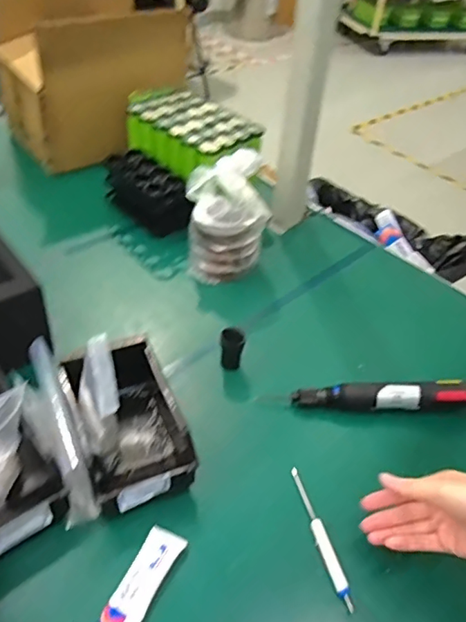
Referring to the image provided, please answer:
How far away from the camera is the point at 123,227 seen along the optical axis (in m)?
0.89

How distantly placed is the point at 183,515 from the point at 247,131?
2.072 feet

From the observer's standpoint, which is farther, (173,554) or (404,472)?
(404,472)

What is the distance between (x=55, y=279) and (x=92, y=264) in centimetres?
6.1

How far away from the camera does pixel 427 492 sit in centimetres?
46.4

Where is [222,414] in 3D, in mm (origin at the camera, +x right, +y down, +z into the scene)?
(-13, 126, 628)

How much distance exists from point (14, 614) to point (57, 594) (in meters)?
0.04

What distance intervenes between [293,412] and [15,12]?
2.966 feet

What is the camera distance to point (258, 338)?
0.72 meters

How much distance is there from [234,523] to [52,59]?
793 mm

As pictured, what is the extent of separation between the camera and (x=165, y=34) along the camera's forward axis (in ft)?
3.27

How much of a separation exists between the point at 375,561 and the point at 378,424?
172 millimetres

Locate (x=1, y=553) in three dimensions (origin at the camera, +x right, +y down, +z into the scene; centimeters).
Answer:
(-20.9, 21.8, 46.8)

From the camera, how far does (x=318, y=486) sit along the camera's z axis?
0.56 metres

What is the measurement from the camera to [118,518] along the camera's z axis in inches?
20.49

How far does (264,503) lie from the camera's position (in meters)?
0.54

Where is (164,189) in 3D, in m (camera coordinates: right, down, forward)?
(-0.107, -0.190, 0.825)

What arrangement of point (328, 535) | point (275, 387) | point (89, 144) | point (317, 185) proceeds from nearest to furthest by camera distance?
point (328, 535)
point (275, 387)
point (89, 144)
point (317, 185)

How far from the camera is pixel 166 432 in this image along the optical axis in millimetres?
596

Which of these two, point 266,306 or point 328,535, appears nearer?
point 328,535

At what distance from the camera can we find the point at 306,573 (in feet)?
1.62

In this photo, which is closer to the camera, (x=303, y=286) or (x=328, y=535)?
(x=328, y=535)

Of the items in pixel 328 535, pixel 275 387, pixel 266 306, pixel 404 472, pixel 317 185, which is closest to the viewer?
pixel 328 535
